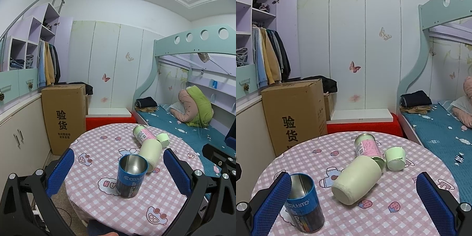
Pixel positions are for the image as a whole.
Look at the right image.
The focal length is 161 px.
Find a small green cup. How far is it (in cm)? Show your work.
Position in the image: (395, 159)
Endpoints: (394, 146), (395, 171)
Size in the image = sqrt((395 - 394)**2 + (171 - 146)**2) = 25 px
Physical size ~ 7.0 cm
Depth = focal length * physical size / size in the image = 161 * 7.0 / 25 = 45.1 cm
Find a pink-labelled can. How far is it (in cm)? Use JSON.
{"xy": [366, 147], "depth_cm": 44.5}
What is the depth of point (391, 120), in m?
1.625
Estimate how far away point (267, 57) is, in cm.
118.5
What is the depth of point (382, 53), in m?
1.657
